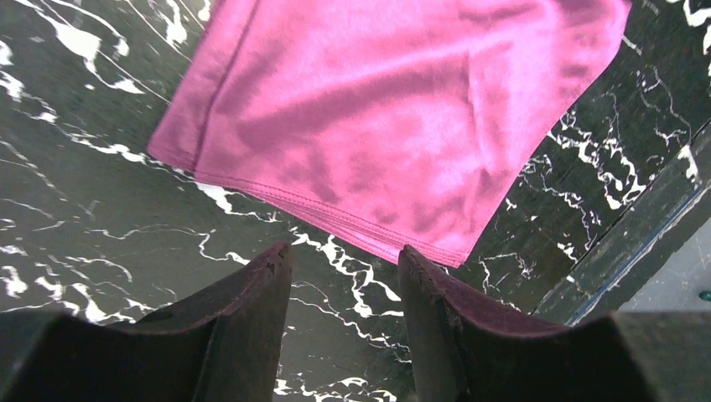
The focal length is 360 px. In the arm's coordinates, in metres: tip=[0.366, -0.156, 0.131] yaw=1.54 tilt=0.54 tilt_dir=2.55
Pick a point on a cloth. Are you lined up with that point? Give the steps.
Cloth: pixel (366, 110)
Where the gripper would land: (294, 165)
Error right in the image ≈ 0.052 m
Error up in the image ≈ 0.034 m
Image right, in the arm's axes = (cos(yaw), sin(yaw)) = (cos(1.54), sin(1.54)) = (0.031, 1.000)
Image up, in the arm's axes = (-sin(yaw), cos(yaw)) = (-1.000, 0.031)
Move = error right * image right + error up * image up = 0.052 * (0.031, 1.000) + 0.034 * (-1.000, 0.031) = (-0.032, 0.053) m
New position = tip + move = (0.366, -0.156) + (-0.032, 0.053) = (0.334, -0.103) m
Length of the move = sqrt((-0.032)^2 + 0.053^2) = 0.062 m
Lined up (within 0.02 m)? 0.062 >= 0.02, so no
